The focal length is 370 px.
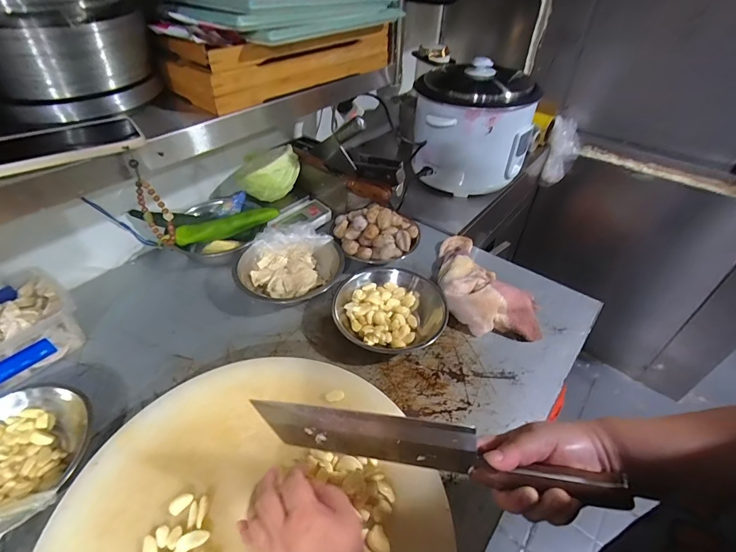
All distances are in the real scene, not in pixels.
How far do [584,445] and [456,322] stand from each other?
1.092 ft

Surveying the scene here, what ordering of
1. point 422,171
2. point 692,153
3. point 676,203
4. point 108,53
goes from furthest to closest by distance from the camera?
point 676,203 > point 692,153 > point 422,171 > point 108,53

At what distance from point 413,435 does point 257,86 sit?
1.639 feet

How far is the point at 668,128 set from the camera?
1142 millimetres

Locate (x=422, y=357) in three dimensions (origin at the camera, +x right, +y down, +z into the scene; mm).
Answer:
(90, 132, 616)

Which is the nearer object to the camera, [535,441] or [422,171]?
[535,441]

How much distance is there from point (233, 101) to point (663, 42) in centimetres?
106.8

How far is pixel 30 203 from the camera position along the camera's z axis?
0.389 metres

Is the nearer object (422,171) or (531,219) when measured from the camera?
(422,171)

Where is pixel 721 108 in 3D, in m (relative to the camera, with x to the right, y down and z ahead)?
(1.015, -0.482, 1.078)

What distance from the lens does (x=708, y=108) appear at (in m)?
1.084

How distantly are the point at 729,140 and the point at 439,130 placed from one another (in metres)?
0.981

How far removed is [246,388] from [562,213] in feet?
5.256

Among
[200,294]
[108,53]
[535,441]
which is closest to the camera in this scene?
[535,441]

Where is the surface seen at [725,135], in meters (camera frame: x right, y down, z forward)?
(1.082, -0.427, 1.140)

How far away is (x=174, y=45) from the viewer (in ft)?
1.642

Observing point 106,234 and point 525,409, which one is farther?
point 106,234

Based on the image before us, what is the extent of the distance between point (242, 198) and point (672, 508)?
0.822 meters

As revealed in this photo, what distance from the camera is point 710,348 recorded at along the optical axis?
1289mm

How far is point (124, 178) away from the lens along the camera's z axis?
0.453m

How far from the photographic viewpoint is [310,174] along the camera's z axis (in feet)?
2.932

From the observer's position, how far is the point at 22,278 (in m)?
0.622

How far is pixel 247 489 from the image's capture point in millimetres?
421
